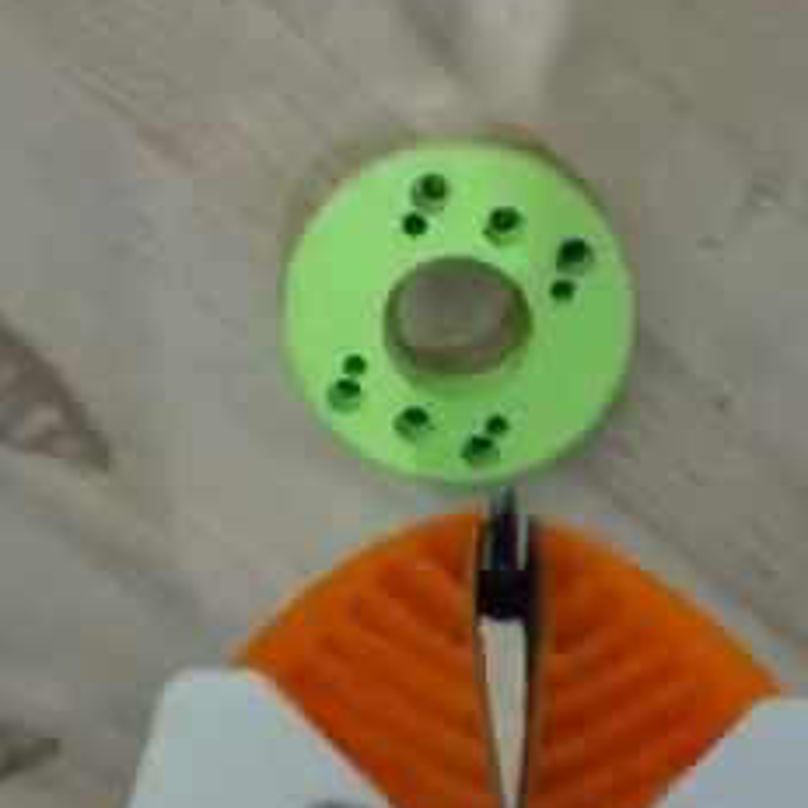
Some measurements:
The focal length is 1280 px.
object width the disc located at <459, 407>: 8.7 centimeters.
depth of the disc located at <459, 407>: 33.7 centimeters.
